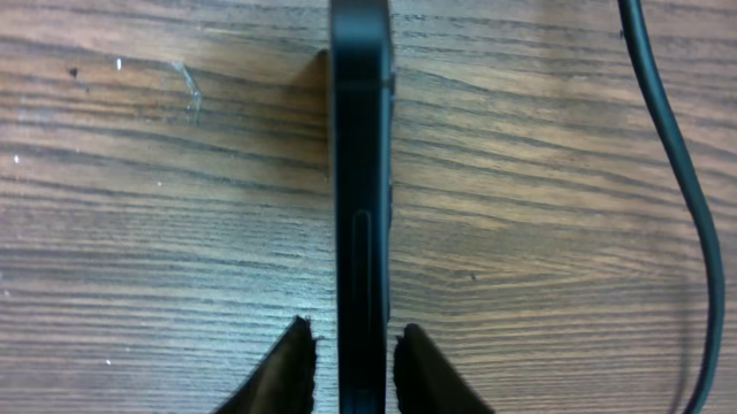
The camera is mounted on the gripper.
Report the depth value at the phone seen at [362, 50].
a: 1.8 in
b: 1.3 in
c: 2.6 in
d: 0.9 in
a: 1.8 in
which direction should the robot hand go, and how much, to face the phone seen at [362, 50] straight on
a: 0.0 in to the left, 2.7 in down
b: 0.0 in to the left, 2.7 in up
b: 0.0 in to the left, 2.7 in up
